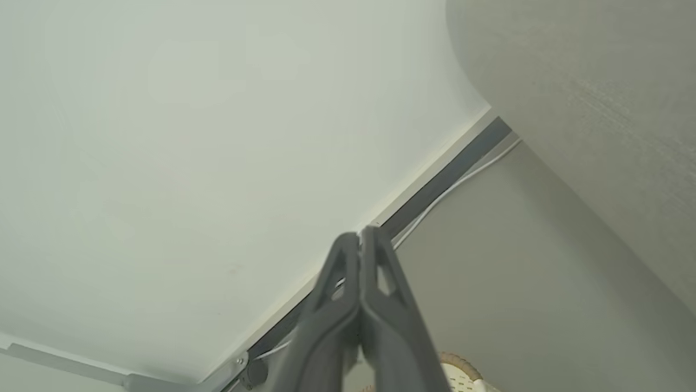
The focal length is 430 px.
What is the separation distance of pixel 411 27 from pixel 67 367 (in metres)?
0.941

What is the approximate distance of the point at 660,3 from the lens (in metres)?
0.203

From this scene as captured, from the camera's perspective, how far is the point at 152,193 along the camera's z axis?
72.0 centimetres

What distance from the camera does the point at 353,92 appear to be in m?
0.674

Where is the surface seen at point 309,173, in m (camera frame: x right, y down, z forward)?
(-0.070, -0.039, 0.750)

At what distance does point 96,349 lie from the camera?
3.004 ft

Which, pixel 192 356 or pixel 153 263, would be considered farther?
pixel 192 356

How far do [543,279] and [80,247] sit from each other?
763 millimetres

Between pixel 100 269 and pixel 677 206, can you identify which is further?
pixel 100 269

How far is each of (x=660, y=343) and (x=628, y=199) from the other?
0.305 meters

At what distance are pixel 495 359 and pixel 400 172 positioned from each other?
356mm

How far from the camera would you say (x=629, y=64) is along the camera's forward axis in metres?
0.212

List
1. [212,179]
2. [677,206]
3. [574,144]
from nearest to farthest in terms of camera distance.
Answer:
[677,206]
[574,144]
[212,179]

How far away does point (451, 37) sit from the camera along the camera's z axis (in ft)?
1.589

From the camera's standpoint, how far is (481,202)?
0.728 m

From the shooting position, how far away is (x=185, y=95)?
63.2cm

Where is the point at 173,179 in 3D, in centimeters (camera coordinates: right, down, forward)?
(-29.0, -2.8, 71.0)

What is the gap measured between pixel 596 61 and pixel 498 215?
47.5 cm

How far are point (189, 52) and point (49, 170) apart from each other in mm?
297

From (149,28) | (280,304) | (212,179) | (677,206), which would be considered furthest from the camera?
(280,304)

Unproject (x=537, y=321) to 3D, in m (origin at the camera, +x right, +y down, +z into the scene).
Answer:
(0.244, 0.162, 0.547)

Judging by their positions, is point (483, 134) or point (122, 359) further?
point (122, 359)

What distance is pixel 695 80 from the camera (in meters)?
0.179
